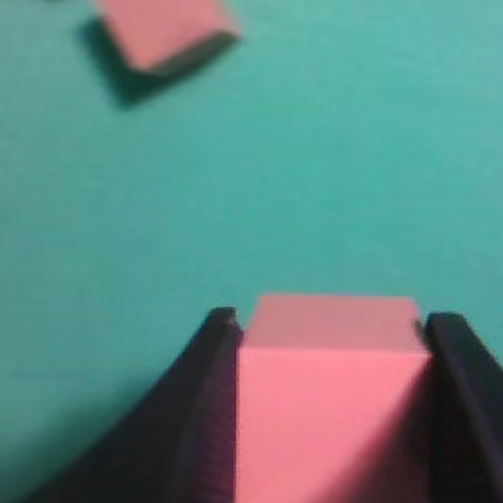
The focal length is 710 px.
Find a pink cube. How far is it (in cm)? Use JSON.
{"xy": [332, 366], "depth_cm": 10.5}
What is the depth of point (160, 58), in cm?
21.5
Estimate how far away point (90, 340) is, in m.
0.250
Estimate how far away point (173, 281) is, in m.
0.246
